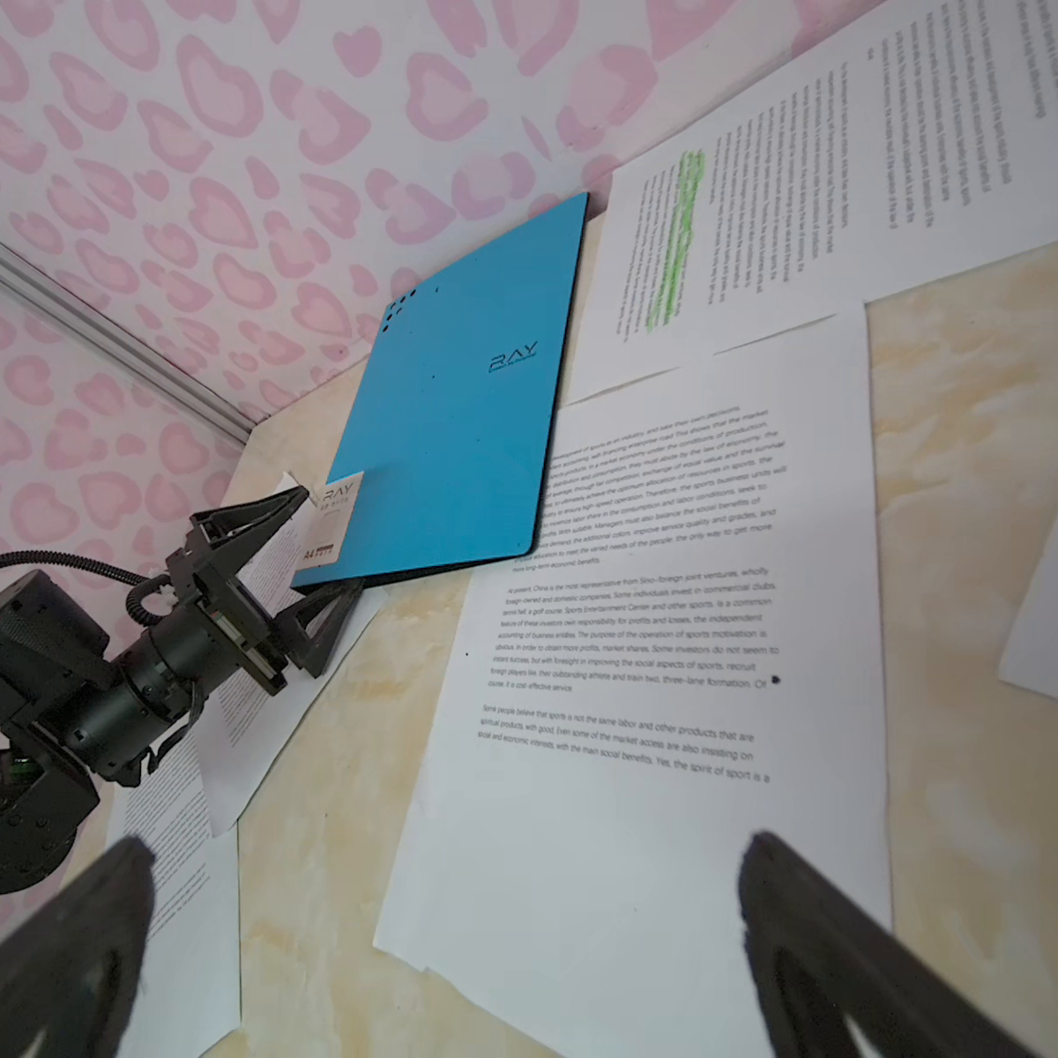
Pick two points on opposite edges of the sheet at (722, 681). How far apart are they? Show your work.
Actual size ≈ 20.3 cm
Opposite edges: (443, 689), (882, 678)
Apparent size = √((882 - 443)² + (689 - 678)²) = 439 px
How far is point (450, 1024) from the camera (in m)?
0.249
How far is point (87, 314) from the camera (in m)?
0.761
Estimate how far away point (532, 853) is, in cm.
25.7
